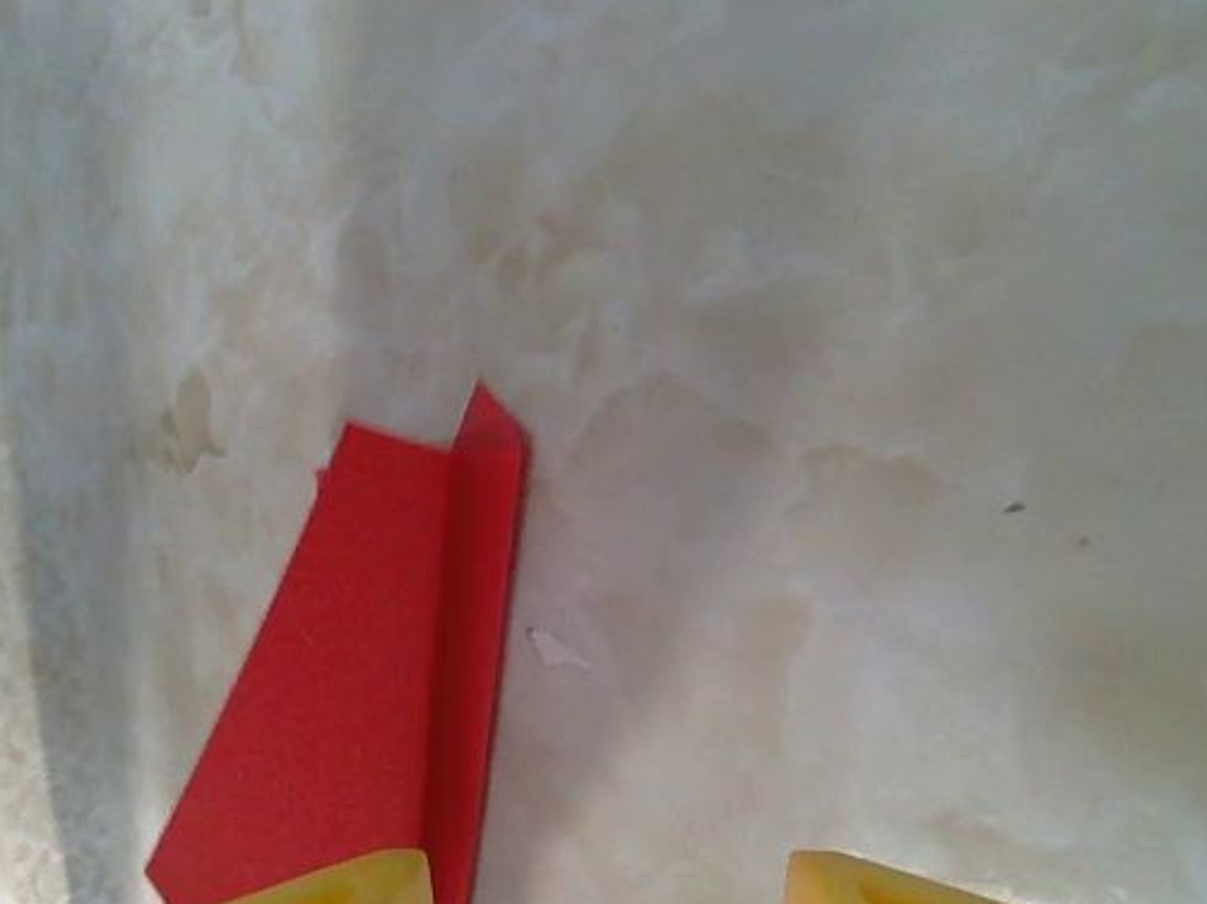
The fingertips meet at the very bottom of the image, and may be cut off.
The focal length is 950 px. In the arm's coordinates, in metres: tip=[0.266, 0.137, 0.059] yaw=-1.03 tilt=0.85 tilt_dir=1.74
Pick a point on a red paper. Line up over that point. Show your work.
Red paper: pixel (349, 748)
Spot straight below the gripper: (875, 760)
Error right in the image ~ -0.118 m
Error up in the image ~ -0.029 m
Image right, in the arm's axes = (cos(yaw), sin(yaw)) = (cos(-1.03), sin(-1.03)) = (0.515, -0.857)
Image up, in the arm's axes = (-sin(yaw), cos(yaw)) = (0.857, 0.515)
Move = error right * image right + error up * image up = -0.118 * (0.515, -0.857) + (-0.029) * (0.857, 0.515) = (-0.086, 0.086) m
New position = tip + move = (0.266, 0.137) + (-0.086, 0.086) = (0.180, 0.223) m
Distance to move = sqrt((-0.086)**2 + 0.086**2) = 0.122 m
Already lined up (within 0.02 m)? 0.122 >= 0.02, so no
